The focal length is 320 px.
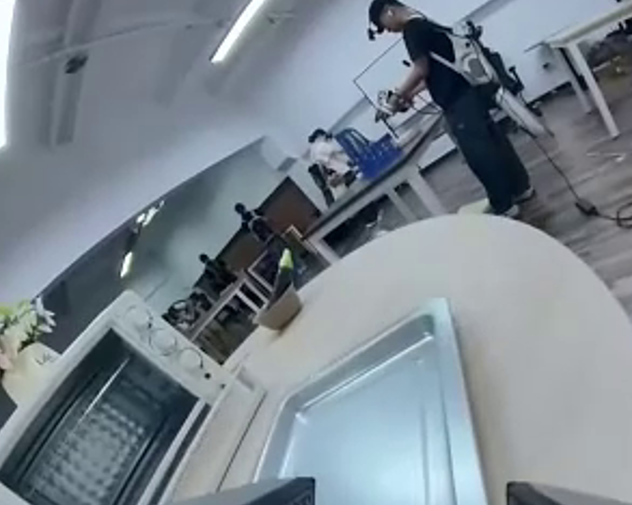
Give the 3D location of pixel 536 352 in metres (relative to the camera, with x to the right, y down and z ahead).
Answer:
(0.127, 0.055, 0.155)

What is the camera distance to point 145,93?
4.198 m

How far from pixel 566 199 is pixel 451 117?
2.740 feet

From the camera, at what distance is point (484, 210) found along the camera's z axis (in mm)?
2055

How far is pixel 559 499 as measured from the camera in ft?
0.153

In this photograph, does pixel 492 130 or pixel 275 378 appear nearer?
pixel 275 378

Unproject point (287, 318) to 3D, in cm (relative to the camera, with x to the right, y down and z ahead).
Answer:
(-5.8, 12.8, 65.4)

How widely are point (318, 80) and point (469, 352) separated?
200.51 inches

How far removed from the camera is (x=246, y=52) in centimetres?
479.2

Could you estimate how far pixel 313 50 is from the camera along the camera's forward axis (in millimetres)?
4424

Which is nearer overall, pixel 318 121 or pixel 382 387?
pixel 382 387

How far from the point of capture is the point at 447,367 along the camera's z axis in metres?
0.187

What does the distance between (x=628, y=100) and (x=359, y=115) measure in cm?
337.5

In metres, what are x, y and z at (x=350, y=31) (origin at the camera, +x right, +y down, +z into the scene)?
(0.305, -2.913, 4.093)

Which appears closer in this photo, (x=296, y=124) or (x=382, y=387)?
(x=382, y=387)

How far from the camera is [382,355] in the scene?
273 mm

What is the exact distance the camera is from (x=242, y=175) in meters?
5.777

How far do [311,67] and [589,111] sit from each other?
3.581m

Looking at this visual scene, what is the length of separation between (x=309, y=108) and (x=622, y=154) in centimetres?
420.9

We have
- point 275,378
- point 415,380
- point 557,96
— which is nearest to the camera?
point 415,380

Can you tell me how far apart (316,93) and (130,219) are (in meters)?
2.932

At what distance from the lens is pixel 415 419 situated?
0.191m

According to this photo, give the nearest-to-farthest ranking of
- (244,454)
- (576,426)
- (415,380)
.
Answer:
(576,426)
(415,380)
(244,454)
